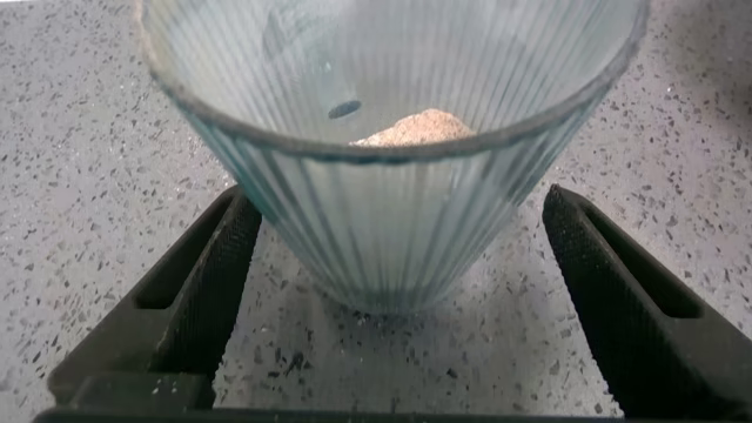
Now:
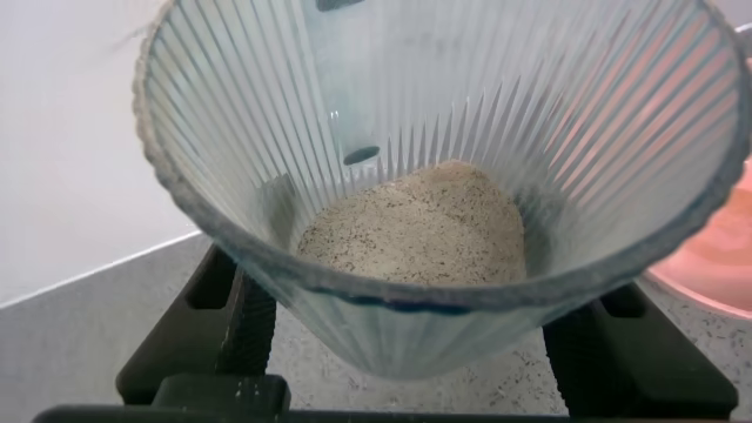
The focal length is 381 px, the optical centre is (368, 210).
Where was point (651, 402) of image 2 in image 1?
on the gripper
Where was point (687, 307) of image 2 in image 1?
out of view
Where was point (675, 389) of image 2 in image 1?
on the gripper
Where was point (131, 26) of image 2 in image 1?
out of view
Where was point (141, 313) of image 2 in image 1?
out of view
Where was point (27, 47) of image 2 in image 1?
out of view
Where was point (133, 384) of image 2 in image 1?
on the gripper
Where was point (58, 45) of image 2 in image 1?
out of view
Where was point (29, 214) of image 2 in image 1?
out of view
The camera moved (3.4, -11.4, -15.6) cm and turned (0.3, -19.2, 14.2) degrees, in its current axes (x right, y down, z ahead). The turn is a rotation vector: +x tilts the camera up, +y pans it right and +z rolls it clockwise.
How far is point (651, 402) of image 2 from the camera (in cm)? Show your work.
Match in image 1: it moves with the camera, so can't triangulate
Depth by eye ≈ 6.1 cm
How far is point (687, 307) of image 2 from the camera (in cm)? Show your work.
Match in image 1: out of view, so can't triangulate
Depth by eye ≈ 23.4 cm
